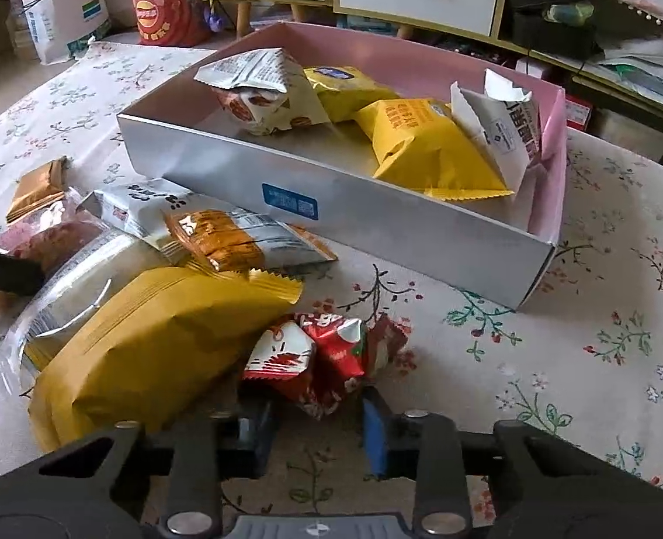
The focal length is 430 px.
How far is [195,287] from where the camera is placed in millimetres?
154

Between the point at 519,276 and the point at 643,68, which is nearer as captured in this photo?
the point at 519,276

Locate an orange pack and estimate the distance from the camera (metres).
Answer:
(219, 239), 0.181 metres

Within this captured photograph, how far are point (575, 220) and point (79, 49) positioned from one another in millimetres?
1726

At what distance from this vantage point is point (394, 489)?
14.3cm

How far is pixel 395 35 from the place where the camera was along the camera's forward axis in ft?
3.161

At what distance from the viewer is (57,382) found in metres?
0.125

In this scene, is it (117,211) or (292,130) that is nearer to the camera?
(117,211)

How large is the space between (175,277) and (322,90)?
18.0cm

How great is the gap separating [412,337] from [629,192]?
23.3 cm

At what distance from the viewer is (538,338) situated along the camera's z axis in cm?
18.9

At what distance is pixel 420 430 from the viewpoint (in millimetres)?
90

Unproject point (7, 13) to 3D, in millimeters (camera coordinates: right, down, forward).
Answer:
(-1475, -1218, 1318)

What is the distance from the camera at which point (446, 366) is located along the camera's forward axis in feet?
0.585

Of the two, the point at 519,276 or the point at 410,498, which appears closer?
the point at 410,498

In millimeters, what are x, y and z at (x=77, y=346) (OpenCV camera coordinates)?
(-90, 26, 133)

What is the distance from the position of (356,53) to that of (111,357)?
1.031 feet

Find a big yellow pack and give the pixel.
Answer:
[166,347]

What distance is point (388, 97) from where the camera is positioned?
289mm
